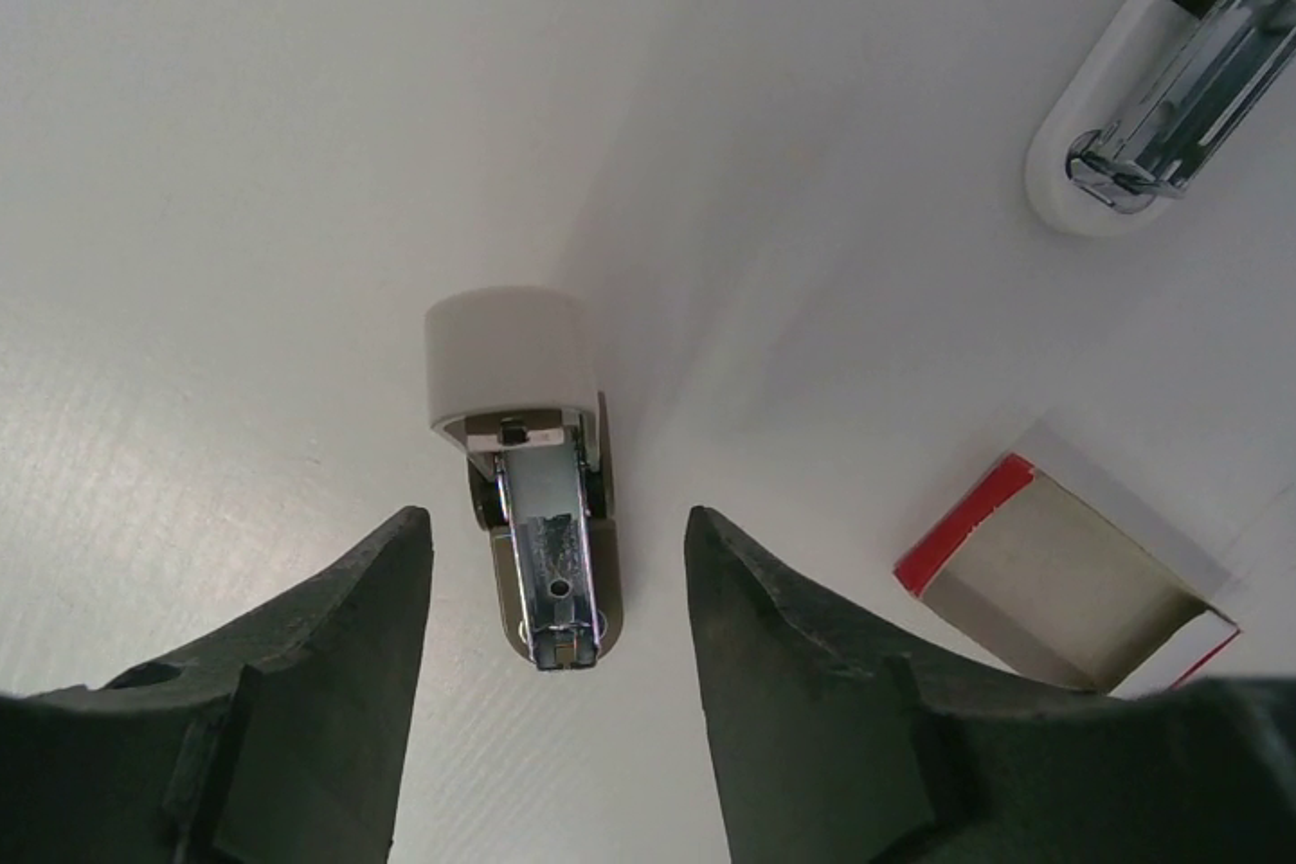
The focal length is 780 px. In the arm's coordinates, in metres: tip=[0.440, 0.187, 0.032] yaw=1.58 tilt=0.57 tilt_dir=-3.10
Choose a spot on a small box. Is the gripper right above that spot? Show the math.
Small box: pixel (1055, 567)
Spot straight below the gripper: (557, 515)
Error right in the picture ≈ 0.114 m
Error up in the picture ≈ -0.022 m
Picture right, in the arm's axes = (cos(yaw), sin(yaw)) = (cos(1.58), sin(1.58)) = (-0.009, 1.000)
Picture up, in the arm's axes = (-sin(yaw), cos(yaw)) = (-1.000, -0.009)
Move = error right · picture right + error up · picture up = 0.114 · (-0.009, 1.000) + (-0.022) · (-1.000, -0.009) = (0.021, 0.114) m
Target = tip + move = (0.440, 0.187) + (0.021, 0.114) = (0.461, 0.301) m
Distance to move = √(0.021² + 0.114²) = 0.116 m
Lined up (within 0.02 m)? 0.116 ≥ 0.02, so no
